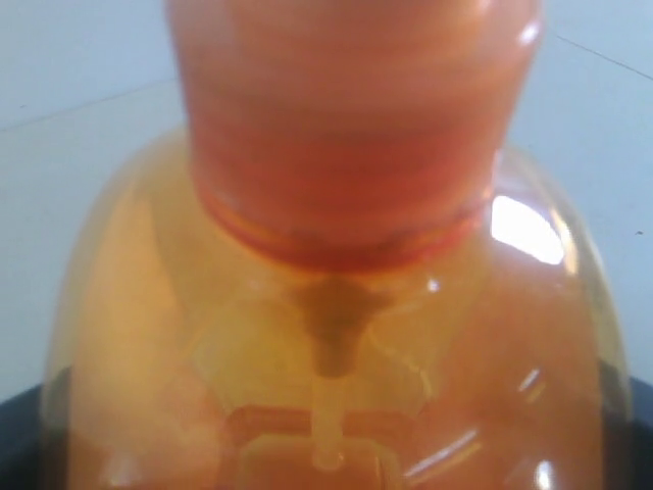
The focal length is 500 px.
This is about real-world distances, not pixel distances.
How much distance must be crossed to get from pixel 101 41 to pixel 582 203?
0.428 meters

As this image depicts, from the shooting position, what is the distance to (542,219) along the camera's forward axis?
369 millimetres

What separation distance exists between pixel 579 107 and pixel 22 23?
1.597 feet

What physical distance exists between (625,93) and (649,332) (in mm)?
280

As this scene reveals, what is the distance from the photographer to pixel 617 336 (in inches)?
11.59

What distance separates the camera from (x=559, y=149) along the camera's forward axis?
1.382ft

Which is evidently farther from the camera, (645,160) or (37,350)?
(645,160)

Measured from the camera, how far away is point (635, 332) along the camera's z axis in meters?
0.296

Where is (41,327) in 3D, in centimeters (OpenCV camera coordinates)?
(-17.2, 6.4, 30.9)

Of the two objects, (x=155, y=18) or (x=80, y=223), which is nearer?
(x=80, y=223)

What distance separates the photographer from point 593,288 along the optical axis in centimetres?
32.0

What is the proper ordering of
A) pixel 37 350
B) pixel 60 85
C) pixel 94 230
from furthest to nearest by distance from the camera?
pixel 60 85
pixel 94 230
pixel 37 350

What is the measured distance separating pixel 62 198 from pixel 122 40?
16.7 cm

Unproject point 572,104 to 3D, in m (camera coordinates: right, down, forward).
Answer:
(0.230, -0.109, 0.469)

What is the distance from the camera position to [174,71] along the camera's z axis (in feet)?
1.681

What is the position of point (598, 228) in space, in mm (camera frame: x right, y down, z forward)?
(192, 4, 356)

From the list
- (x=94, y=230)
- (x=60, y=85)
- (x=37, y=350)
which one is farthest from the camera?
(x=60, y=85)

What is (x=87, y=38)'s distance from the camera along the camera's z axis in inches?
17.72

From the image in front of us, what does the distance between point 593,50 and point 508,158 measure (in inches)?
8.74

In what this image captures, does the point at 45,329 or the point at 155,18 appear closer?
the point at 45,329

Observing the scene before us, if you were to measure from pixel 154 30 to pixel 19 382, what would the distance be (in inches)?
13.12

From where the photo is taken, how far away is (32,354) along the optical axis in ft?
0.970

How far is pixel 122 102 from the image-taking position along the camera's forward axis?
494mm
